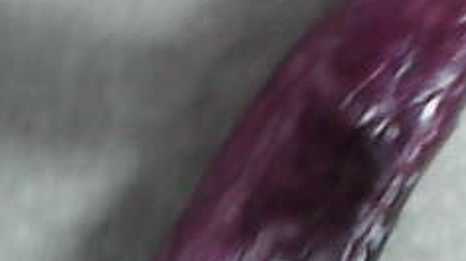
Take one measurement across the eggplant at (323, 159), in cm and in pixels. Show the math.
Actual size ≈ 3.3 cm
Edges: (244, 116), (403, 203)
Apparent size = √((403 − 244)² + (203 − 116)²) = 181 px
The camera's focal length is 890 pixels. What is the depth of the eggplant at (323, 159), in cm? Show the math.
Distance = focal length × actual size / apparent size = 890 × 3.3 / 181 = 16.2 cm
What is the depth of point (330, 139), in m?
0.16
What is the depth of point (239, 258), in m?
0.16
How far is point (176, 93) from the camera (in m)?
0.19
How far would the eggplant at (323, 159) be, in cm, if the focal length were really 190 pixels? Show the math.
Distance = focal length × actual size / apparent size = 190 × 3.3 / 181 = 3.5 cm
